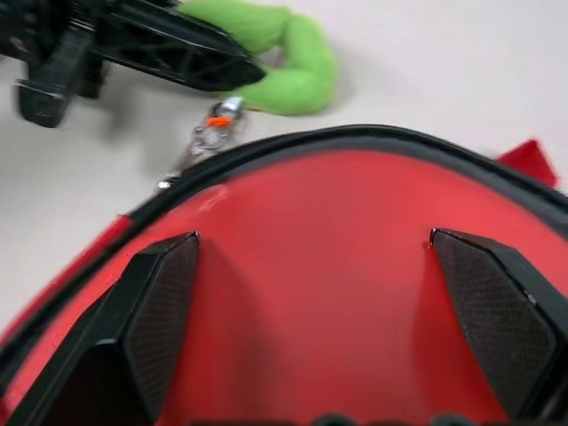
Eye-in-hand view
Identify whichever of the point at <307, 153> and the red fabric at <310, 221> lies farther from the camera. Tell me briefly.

The point at <307, 153> is further.

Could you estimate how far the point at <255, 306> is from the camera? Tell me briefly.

I'd estimate 96 mm.

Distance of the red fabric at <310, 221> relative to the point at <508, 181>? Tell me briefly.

Somewhere around 76 mm.

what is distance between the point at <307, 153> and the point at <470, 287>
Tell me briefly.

That's roughly 73 mm.

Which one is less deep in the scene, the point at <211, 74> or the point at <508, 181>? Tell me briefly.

the point at <508, 181>

